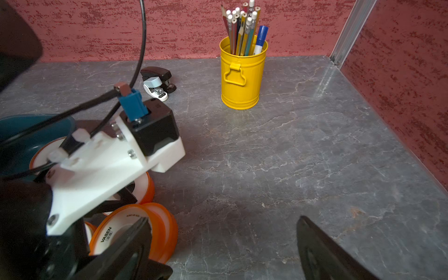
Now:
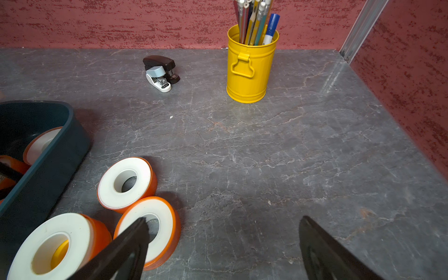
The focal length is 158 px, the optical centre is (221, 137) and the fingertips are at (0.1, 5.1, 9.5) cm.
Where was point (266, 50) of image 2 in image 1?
[256, 59]
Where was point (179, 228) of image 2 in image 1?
[177, 233]
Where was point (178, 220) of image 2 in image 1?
[175, 224]
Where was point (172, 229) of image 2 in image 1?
[169, 233]
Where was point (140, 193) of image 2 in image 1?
[138, 200]
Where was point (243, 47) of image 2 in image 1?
[234, 57]
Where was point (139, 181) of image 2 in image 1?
[137, 188]
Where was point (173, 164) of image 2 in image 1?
[170, 170]
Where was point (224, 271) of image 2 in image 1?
[220, 272]
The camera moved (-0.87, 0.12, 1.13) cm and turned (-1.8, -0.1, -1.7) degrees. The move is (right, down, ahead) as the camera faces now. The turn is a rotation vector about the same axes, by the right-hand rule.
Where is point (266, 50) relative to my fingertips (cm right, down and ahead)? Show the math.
Match in image 1: (256, 59)
Lens distortion: small
With the camera's turn undone = (256, 59) rotated by (1.8, 0.1, 1.7) degrees = (259, 54)
Shift in x = 259 - 266 = -7 px, too small to triangulate
Depth ≈ 26.6 cm
Right of the camera ≈ 7.7 cm
Down from the camera ≈ -13.6 cm
Offset = (right, down, depth) - fingertips = (7.7, -13.6, 26.6) - (0.1, 5.1, 9.5) = (7.6, -18.7, 17.1) cm
Between the fingers? no
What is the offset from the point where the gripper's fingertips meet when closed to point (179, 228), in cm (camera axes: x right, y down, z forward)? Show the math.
Match in image 1: (177, 233)
Lens distortion: small
With the camera's turn undone = (177, 233) rotated by (1.8, 0.1, 1.7) degrees = (175, 225)
Shift in x = 175 - 179 = -4 px, too small to triangulate
Depth ≈ 20.1 cm
Right of the camera ≈ -5.3 cm
Down from the camera ≈ 10.9 cm
Offset = (right, down, depth) - fingertips = (-5.3, 10.9, 20.1) - (0.1, 5.1, 9.5) = (-5.4, 5.8, 10.6) cm
Between the fingers? no
